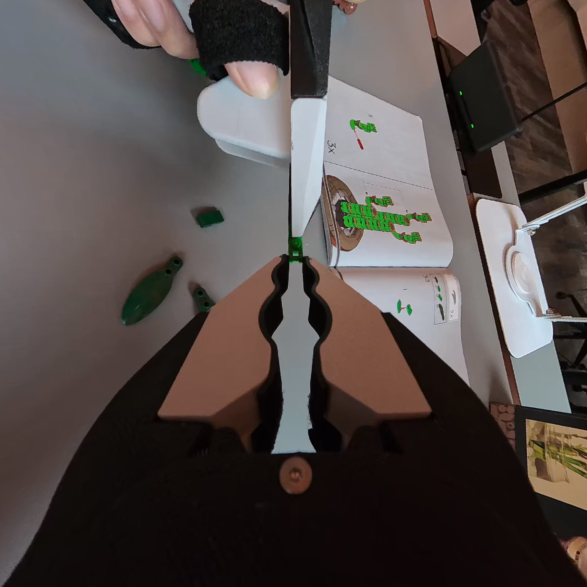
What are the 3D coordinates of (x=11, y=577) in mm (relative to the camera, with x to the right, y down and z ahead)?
(-43, 44, 45)

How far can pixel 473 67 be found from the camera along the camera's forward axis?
1.216ft

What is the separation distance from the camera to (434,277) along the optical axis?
293 millimetres

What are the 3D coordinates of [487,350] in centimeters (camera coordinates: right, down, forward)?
(24.0, 7.0, 33.9)

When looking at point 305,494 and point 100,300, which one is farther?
point 100,300

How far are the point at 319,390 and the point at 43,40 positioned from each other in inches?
9.30

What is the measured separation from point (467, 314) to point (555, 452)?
148mm

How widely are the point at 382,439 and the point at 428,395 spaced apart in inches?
0.66

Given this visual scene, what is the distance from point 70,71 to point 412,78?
37.6 cm

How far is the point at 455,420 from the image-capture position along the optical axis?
6.3 cm

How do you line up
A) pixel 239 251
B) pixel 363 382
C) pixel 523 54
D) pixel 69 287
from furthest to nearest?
pixel 523 54 → pixel 239 251 → pixel 69 287 → pixel 363 382

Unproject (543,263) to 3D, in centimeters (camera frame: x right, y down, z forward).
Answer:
(216.7, -26.3, 233.8)

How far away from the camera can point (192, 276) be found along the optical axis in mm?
177

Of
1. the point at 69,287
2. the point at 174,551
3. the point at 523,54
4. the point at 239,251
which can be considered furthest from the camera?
the point at 523,54

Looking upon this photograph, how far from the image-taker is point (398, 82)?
0.330m

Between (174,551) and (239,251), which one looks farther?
(239,251)

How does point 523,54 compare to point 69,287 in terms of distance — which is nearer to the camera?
point 69,287

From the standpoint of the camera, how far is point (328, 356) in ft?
0.261

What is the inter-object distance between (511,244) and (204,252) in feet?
1.496

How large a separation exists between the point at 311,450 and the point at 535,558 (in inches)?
6.89

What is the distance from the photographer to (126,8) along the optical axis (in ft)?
0.397

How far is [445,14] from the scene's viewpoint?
432 millimetres

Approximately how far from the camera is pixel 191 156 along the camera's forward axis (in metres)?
0.187
